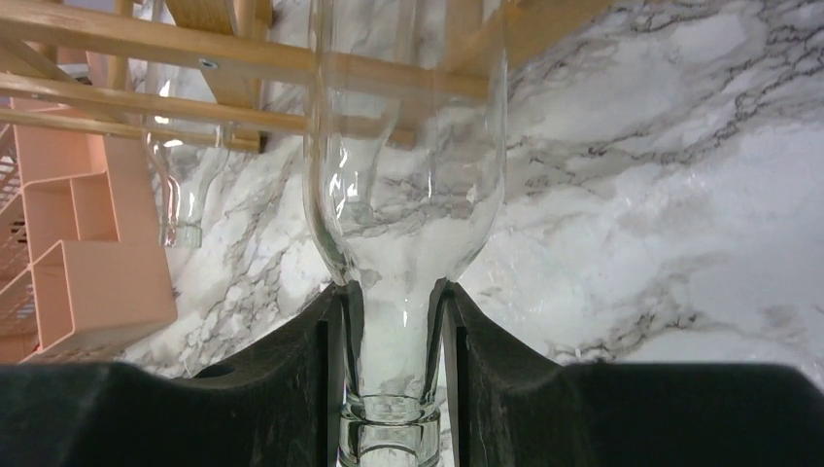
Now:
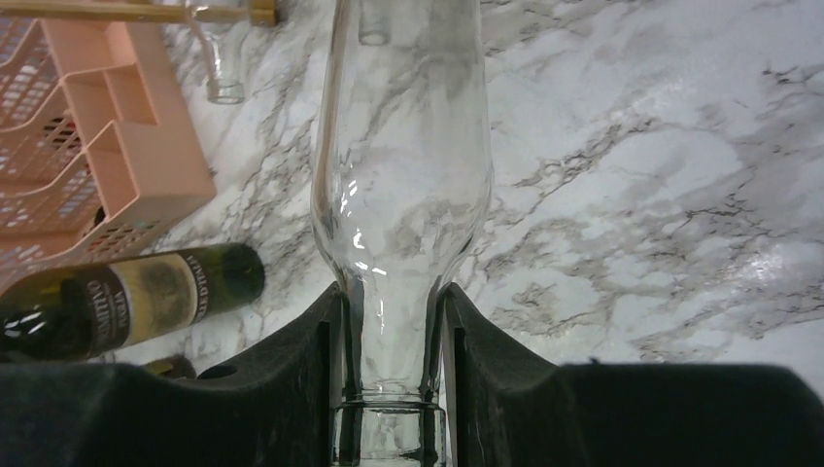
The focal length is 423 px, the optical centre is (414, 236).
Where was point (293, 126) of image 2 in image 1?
[263, 256]
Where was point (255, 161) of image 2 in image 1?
[220, 289]
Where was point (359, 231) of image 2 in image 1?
moved
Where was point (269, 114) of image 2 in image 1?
[239, 238]
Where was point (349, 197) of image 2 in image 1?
moved
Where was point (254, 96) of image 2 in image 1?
[225, 217]
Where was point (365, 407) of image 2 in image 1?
moved
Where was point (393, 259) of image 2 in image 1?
moved
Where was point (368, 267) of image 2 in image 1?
moved
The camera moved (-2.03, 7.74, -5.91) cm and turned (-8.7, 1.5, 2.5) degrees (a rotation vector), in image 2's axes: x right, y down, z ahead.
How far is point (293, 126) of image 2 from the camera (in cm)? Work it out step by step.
In image 1: (263, 256)
Lens distortion: small
Corrected for the turn = (263, 256) rotated by (8.7, -1.5, -2.5) degrees = (249, 198)
Disparity in y = 198 - 126 = 72 px
Pixels from centre = 198 - 236 = -38 px
Depth = (focal length × move down - pixels from centre × move ahead) / disparity = (423 × 7.74 - (-38) × (-5.91)) / 72 = (3274.02 - 224.58) / 72 = 3049.44 / 72 = 42.4 cm
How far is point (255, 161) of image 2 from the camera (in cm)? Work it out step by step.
In image 1: (220, 289)
Lens distortion: small
Corrected for the turn = (220, 289) rotated by (8.7, -1.5, -2.5) degrees = (209, 233)
Disparity in y = 233 - 161 = 72 px
Pixels from centre = 233 - 236 = -3 px
Depth = (focal length × move down - pixels from centre × move ahead) / disparity = (423 × 7.74 - (-3) × (-5.91)) / 72 = (3274.02 - 17.73) / 72 = 3256.29 / 72 = 45.2 cm
